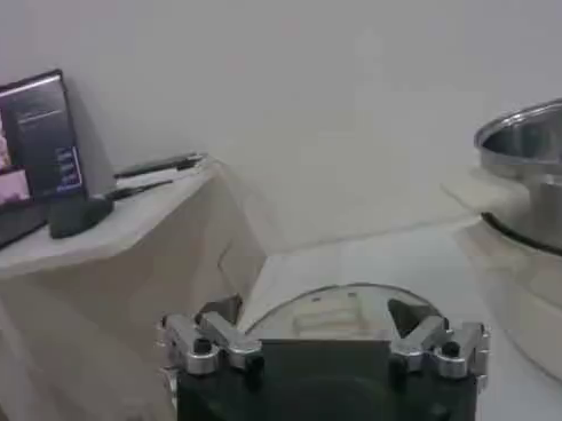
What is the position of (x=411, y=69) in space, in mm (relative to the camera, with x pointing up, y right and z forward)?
(242, 224, 635)

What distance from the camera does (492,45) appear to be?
59.7 centimetres

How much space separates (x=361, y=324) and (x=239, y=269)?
1.379 feet

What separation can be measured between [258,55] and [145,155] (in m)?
0.301

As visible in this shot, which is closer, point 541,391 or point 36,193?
point 541,391

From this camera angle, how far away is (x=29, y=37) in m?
0.743

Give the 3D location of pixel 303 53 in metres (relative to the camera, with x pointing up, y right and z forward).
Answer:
(0.276, 0.041, 0.660)

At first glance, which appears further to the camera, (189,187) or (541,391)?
(189,187)

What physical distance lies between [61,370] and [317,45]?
1.043m

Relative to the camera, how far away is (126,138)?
2.534 feet

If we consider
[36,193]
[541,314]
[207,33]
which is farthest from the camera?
[36,193]

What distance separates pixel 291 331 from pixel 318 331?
3.05 inches

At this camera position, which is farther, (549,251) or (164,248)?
(164,248)

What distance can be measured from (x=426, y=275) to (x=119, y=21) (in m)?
0.696

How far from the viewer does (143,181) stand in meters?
0.690

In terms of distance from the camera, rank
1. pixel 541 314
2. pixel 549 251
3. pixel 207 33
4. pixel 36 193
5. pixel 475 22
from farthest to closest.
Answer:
pixel 36 193, pixel 207 33, pixel 475 22, pixel 541 314, pixel 549 251

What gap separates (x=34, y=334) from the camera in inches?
39.62

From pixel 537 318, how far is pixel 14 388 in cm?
105.6

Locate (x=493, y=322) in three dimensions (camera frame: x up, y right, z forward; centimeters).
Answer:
(-13.3, 25.4, 43.7)

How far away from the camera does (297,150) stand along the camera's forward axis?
0.718 meters

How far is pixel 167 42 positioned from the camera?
2.289 feet

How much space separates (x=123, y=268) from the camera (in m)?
0.881

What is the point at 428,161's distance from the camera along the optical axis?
2.225 ft
